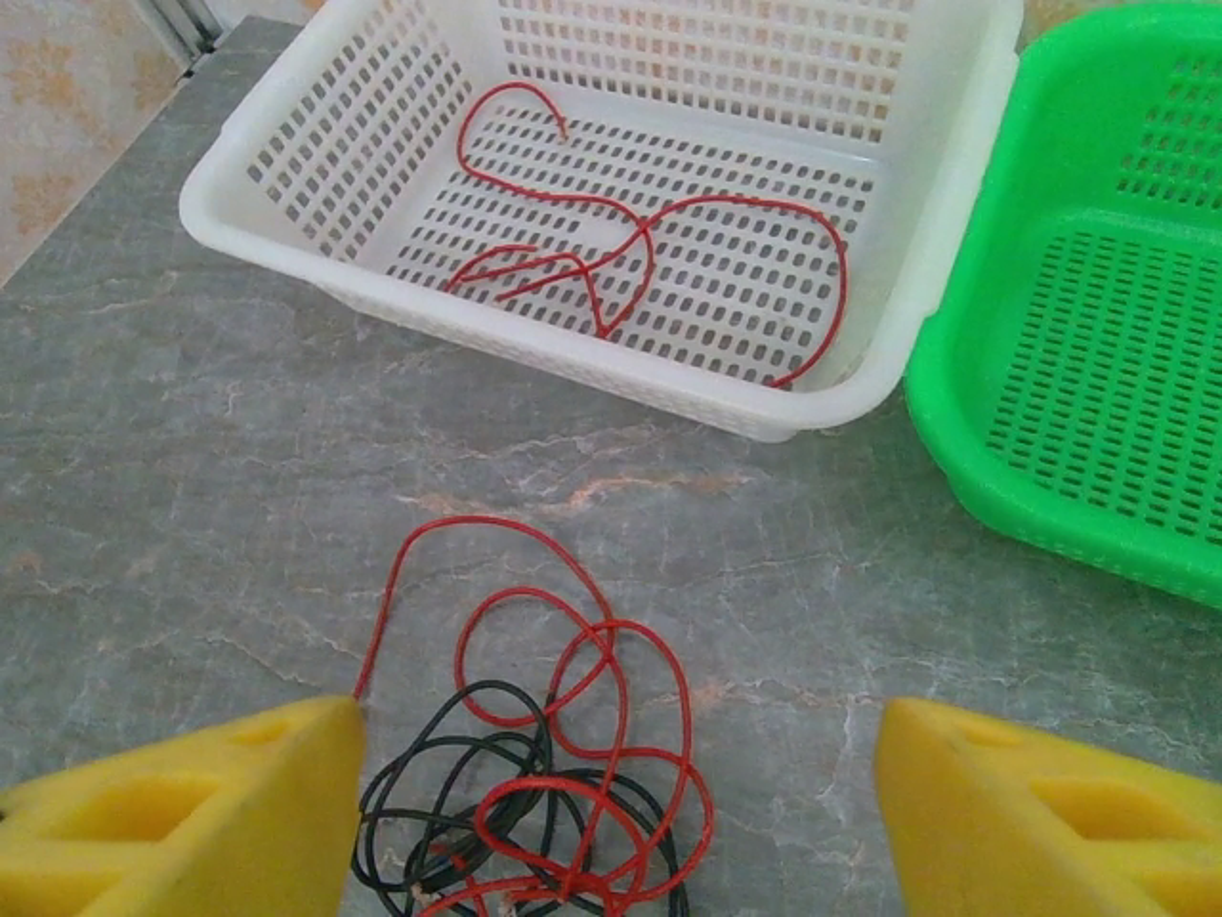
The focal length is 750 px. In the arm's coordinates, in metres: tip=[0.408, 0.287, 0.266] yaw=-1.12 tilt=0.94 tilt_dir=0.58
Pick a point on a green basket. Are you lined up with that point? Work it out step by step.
Green basket: pixel (1066, 363)
Going straight down, the gripper lands at: (718, 805)
Gap right in the image ≈ 0.180 m
Gap up in the image ≈ 0.194 m
Image right, in the arm's axes = (cos(yaw), sin(yaw)) = (cos(-1.12), sin(-1.12)) = (0.436, -0.900)
Image up, in the arm's axes = (-sin(yaw), cos(yaw)) = (0.900, 0.436)
Move = gap right * image right + gap up * image up = 0.180 * (0.436, -0.900) + 0.194 * (0.900, 0.436) = (0.253, -0.077) m
Goal = tip + move = (0.408, 0.287) + (0.253, -0.077) = (0.661, 0.210) m
Length of the move = sqrt(0.253^2 + (-0.077)^2) = 0.264 m
Lined up (within 0.02 m)? 0.264 >= 0.02, so no
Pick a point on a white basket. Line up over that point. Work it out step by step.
White basket: pixel (854, 109)
Going straight down, the gripper lands at: (718, 805)
Gap right in the image ≈ 0.098 m
Gap up in the image ≈ 0.350 m
Image right, in the arm's axes = (cos(yaw), sin(yaw)) = (cos(-1.12), sin(-1.12)) = (0.436, -0.900)
Image up, in the arm's axes = (-sin(yaw), cos(yaw)) = (0.900, 0.436)
Move = gap right * image right + gap up * image up = 0.098 * (0.436, -0.900) + 0.350 * (0.900, 0.436) = (0.358, 0.064) m
Goal = tip + move = (0.408, 0.287) + (0.358, 0.064) = (0.766, 0.351) m
Length of the move = sqrt(0.358^2 + 0.064^2) = 0.364 m
Lined up before moving (within 0.02 m)? 0.364 >= 0.02, so no
